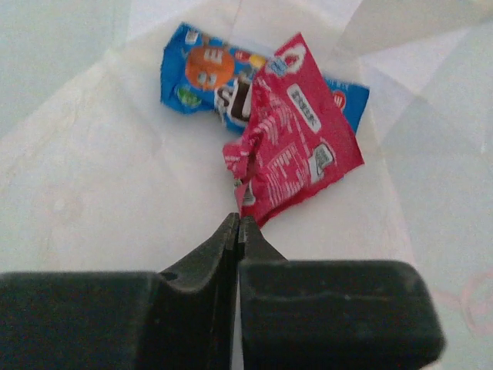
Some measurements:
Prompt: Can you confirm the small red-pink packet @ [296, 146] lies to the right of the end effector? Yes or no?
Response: Yes.

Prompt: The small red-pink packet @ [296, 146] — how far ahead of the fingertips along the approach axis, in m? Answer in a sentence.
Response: In the pointing direction, the distance still to close between the jaws and the small red-pink packet @ [296, 146] is 0.04 metres.

